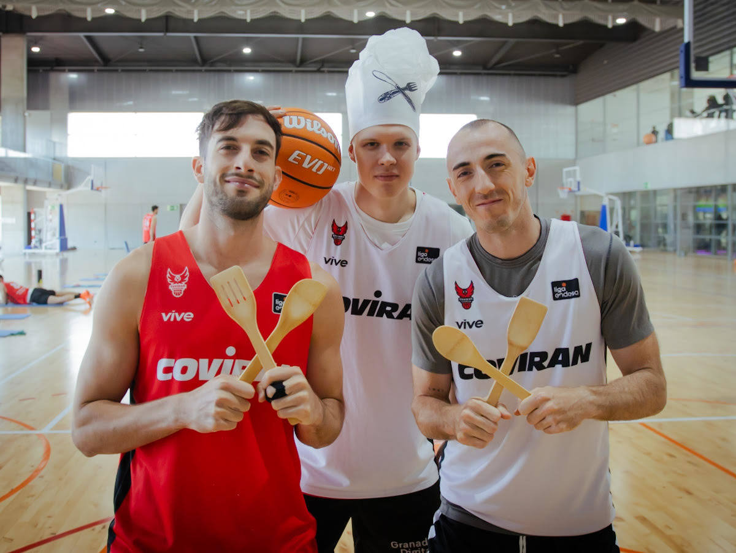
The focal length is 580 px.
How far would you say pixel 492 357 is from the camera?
1.81 m

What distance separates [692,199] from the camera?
20.6m

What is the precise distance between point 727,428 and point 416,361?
4109 millimetres

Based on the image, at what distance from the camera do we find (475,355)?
4.69ft

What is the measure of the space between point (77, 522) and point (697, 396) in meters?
5.42

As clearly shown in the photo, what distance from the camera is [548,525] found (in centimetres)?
179

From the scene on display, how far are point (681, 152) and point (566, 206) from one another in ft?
24.4

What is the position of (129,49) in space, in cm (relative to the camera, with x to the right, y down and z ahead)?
(-963, -915, 2331)

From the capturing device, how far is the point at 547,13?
15719 mm

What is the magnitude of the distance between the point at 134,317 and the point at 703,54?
7919 millimetres

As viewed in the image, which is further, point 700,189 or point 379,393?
point 700,189

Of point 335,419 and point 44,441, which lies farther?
point 44,441

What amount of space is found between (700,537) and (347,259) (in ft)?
8.19

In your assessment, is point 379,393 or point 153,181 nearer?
point 379,393

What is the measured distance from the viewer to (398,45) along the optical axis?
2584 mm

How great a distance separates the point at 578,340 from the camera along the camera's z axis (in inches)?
70.2

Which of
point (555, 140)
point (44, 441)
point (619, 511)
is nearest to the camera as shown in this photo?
point (619, 511)

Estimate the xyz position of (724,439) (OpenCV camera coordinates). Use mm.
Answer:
(2781, 1274, 4516)

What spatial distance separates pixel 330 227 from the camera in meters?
2.49

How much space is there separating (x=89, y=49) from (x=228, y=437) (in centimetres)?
2584

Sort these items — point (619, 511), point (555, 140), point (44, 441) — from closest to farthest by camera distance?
point (619, 511)
point (44, 441)
point (555, 140)

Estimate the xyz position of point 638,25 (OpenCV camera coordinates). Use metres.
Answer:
(9.90, -9.17, 21.14)

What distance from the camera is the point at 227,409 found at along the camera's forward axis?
1.32m
